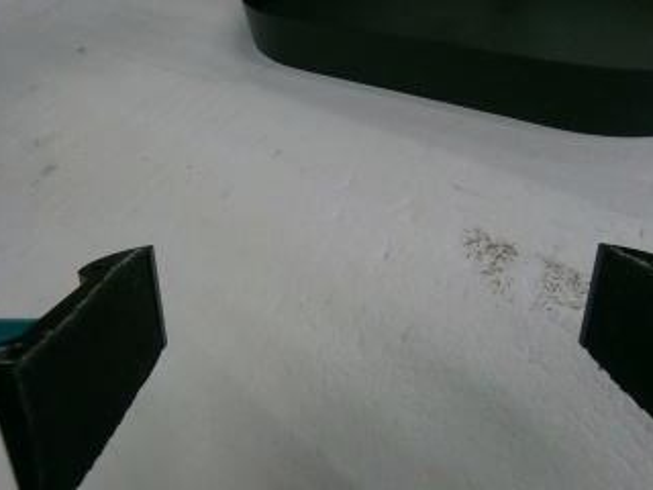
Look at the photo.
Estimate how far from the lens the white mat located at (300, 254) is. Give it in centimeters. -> 16.8 centimeters, roughly.
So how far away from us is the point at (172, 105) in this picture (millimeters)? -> Depth: 253 millimeters.
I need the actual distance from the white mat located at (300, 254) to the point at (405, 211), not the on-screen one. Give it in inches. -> approx 1.7 inches
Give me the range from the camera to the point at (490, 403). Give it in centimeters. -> Roughly 12.3 centimeters.
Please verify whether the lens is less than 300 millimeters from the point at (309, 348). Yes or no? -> yes
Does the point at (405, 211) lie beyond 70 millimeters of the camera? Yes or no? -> yes
